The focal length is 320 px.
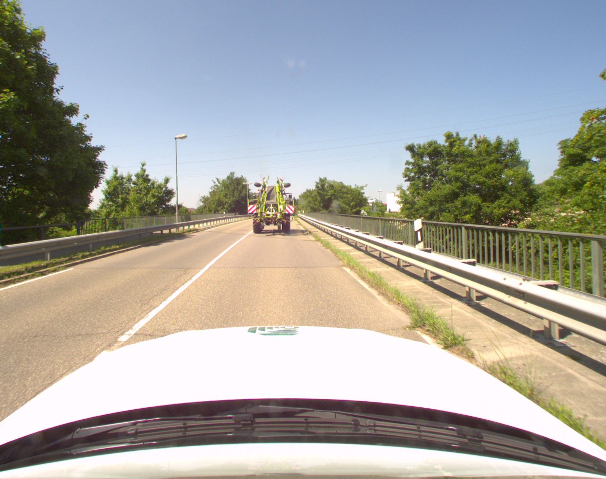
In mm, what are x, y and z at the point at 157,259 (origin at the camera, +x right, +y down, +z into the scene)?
(-4605, 613, 9574)

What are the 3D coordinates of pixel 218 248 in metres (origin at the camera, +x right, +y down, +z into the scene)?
(-3.38, 0.34, 12.20)

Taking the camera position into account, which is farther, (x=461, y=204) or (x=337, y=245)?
(x=461, y=204)

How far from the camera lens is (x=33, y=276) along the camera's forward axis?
263 inches

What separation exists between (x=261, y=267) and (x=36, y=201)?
14.0 m

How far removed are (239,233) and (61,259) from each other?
11.1m

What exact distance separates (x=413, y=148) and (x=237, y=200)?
4446 cm

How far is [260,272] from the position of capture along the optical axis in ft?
25.4

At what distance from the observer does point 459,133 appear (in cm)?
3256

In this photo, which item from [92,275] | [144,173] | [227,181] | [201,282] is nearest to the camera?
[201,282]

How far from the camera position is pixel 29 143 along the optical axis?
34.3 feet

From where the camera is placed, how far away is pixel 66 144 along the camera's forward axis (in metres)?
12.1

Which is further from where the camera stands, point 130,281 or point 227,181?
point 227,181

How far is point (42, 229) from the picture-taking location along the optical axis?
516 inches

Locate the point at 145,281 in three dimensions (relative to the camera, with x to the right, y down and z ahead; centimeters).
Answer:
(-347, 91, 669)

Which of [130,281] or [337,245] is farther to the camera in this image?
[337,245]

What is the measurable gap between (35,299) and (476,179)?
29717 millimetres

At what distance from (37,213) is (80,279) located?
12.5m

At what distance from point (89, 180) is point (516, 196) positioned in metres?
30.2

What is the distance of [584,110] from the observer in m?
7.34

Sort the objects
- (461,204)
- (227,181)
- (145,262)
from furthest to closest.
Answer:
(227,181) > (461,204) > (145,262)

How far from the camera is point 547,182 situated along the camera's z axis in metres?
28.9

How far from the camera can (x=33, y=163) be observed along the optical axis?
35.9 ft
